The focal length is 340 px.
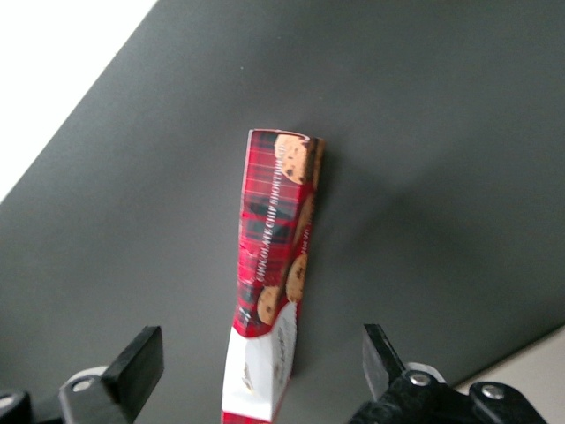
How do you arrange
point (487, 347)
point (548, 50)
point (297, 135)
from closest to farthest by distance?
point (297, 135)
point (548, 50)
point (487, 347)

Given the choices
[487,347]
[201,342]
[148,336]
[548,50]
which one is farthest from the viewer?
[201,342]

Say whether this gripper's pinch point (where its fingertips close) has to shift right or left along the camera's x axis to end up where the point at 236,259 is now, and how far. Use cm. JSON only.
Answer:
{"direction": "left", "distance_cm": 3.5}

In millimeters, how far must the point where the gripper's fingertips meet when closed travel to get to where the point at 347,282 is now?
178

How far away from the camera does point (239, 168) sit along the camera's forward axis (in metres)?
0.317

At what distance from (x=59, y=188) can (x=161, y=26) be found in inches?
7.51

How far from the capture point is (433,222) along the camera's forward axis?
30.4cm

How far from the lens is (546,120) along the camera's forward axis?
0.902 ft

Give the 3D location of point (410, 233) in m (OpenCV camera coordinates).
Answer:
(0.114, 0.015, 0.309)

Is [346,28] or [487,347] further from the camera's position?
[487,347]

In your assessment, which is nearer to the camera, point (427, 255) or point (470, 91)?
point (470, 91)

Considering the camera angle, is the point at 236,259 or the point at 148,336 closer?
the point at 148,336

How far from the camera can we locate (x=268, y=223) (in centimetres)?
23.9

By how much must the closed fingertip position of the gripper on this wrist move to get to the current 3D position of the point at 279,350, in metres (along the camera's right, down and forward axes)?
(0.008, 0.055, 0.111)

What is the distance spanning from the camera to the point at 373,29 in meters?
0.281

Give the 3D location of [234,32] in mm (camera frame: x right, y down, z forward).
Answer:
(-44, -161, 297)

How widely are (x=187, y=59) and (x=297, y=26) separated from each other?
10.2 cm

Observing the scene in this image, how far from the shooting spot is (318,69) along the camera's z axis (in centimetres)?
29.3

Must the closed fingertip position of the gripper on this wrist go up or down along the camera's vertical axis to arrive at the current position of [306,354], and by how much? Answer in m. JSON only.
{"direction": "down", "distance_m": 0.087}

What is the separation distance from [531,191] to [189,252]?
31.3 cm

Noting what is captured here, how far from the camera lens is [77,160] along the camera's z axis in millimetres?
339

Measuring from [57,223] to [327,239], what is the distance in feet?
0.922

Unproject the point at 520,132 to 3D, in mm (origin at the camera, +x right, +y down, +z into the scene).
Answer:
(194, -69, 280)

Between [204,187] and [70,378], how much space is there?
27.9 cm

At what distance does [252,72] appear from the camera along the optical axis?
0.301 m

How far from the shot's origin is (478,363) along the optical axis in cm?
31.8

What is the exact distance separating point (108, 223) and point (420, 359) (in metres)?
0.338
